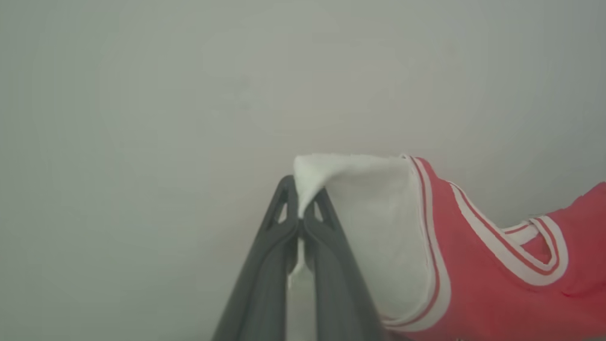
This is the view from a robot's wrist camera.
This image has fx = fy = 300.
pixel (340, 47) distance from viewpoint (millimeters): 351
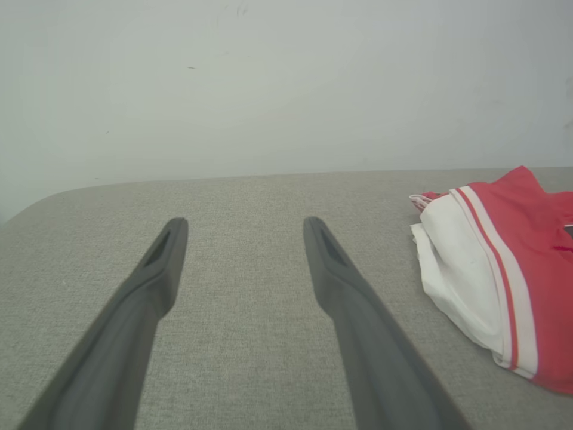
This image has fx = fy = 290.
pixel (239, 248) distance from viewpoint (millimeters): 309
